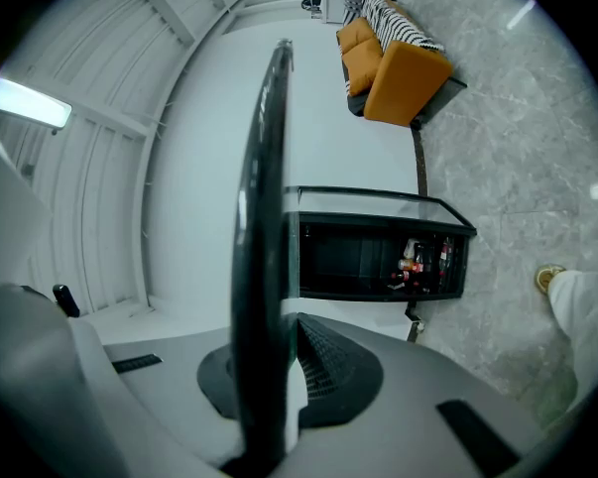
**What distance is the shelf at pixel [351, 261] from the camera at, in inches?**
Its depth is about 37.0in.

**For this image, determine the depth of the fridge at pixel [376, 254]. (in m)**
It's 0.915m away.

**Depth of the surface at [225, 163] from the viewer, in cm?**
That's 111.2cm.

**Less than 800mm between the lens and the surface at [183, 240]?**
No.

